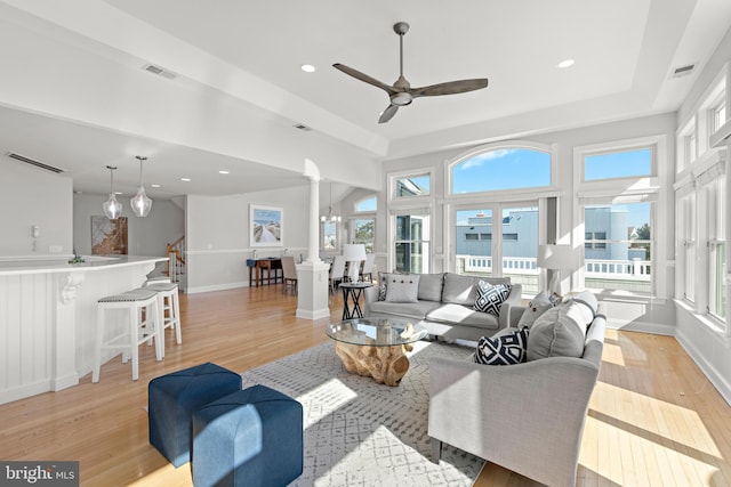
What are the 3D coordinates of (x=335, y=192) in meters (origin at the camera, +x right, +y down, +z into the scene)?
(-0.89, -1.51, 10.20)

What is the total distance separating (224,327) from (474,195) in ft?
15.9

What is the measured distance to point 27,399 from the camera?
286 cm

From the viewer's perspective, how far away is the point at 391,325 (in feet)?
12.1

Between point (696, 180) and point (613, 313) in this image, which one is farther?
point (613, 313)

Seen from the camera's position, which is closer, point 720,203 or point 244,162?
point 720,203

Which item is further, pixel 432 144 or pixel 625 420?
pixel 432 144

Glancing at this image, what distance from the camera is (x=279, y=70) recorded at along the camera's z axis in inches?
159

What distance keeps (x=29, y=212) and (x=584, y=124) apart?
29.5 ft

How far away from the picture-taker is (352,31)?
3334mm

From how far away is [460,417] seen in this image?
195 centimetres

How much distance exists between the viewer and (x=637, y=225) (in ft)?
17.0

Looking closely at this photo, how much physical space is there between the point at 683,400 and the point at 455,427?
2.40 meters

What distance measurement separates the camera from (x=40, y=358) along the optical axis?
9.77 ft

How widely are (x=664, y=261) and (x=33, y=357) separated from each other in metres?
7.32

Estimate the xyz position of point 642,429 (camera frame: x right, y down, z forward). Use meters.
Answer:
(1.99, 1.34, 2.50)

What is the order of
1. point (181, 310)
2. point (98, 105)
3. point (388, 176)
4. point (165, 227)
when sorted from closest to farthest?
point (98, 105) → point (181, 310) → point (388, 176) → point (165, 227)

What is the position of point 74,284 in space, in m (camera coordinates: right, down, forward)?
(-2.58, 0.36, 3.09)

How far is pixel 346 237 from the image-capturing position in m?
10.7

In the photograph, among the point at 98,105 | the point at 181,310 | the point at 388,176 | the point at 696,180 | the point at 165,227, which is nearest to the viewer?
the point at 98,105

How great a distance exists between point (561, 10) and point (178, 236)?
9.87 meters

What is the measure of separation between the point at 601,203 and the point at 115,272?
6.72m

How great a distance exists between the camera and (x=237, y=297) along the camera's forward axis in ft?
26.0
